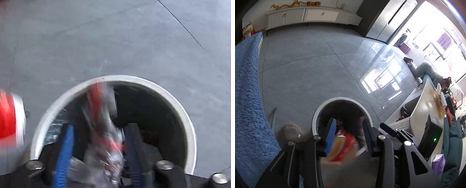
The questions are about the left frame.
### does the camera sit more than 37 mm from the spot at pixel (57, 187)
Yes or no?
yes

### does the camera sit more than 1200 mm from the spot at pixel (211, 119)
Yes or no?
no

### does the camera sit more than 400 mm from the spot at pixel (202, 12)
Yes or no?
yes

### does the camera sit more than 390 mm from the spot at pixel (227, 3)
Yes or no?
yes

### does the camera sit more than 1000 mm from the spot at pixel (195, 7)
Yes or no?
no

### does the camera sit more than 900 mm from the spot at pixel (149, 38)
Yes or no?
no

